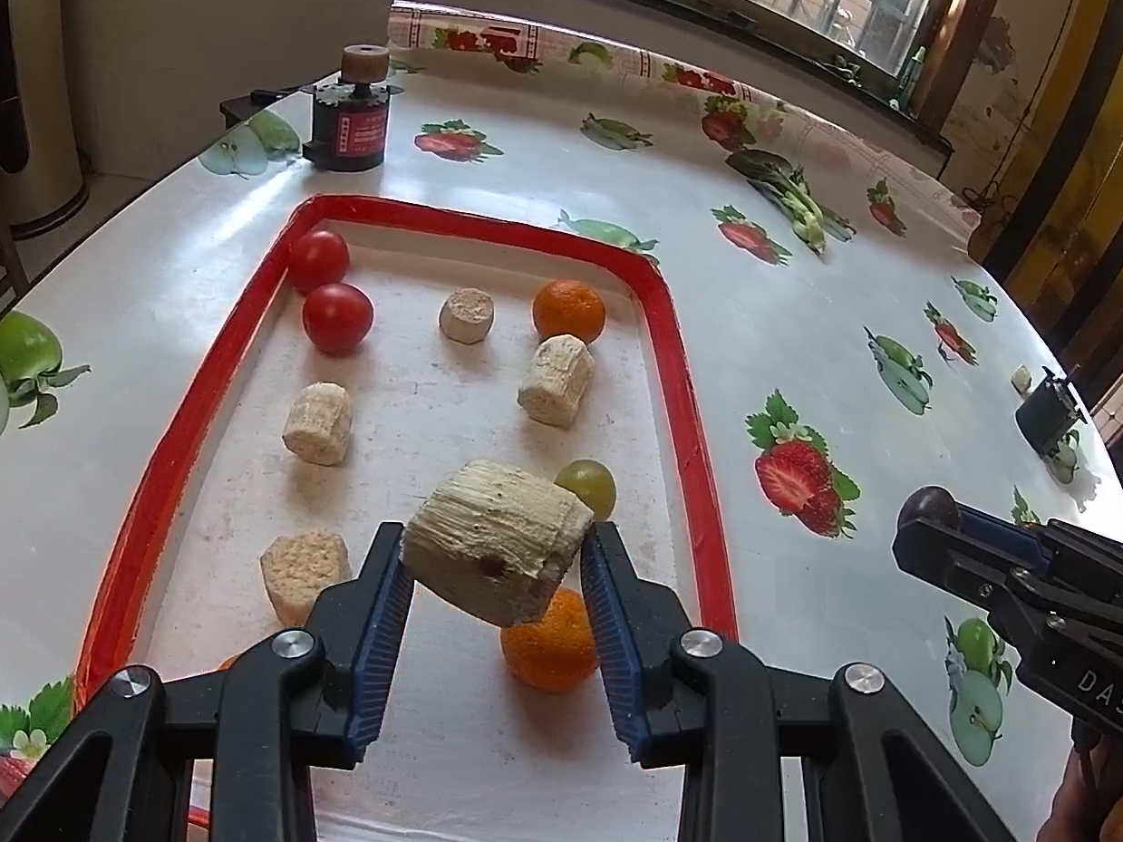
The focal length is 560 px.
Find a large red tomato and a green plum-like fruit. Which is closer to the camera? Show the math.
Large red tomato: at (333, 312), depth ~ 24.0 cm
Green plum-like fruit: at (585, 476), depth ~ 20.9 cm
Depths: 20.9 < 24.0
Closer: green plum-like fruit
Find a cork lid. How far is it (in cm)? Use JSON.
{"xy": [364, 62], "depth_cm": 32.8}
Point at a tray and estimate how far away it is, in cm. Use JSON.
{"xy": [485, 774], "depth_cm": 14.9}
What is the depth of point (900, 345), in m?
0.390
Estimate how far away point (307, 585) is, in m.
0.151
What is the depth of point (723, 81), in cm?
52.0
